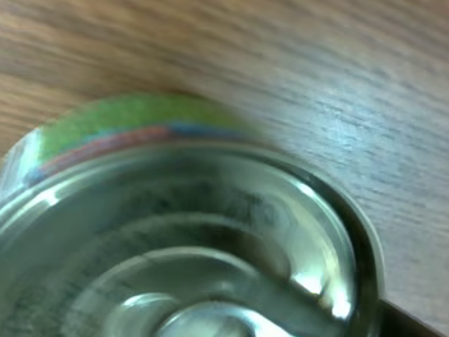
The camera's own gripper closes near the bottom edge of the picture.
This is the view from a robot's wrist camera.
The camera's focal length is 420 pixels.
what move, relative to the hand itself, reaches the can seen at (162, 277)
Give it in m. To bring the fingertips to the can seen at (162, 277), the gripper must move 0.002 meters left, 0.027 meters up and 0.017 meters back.
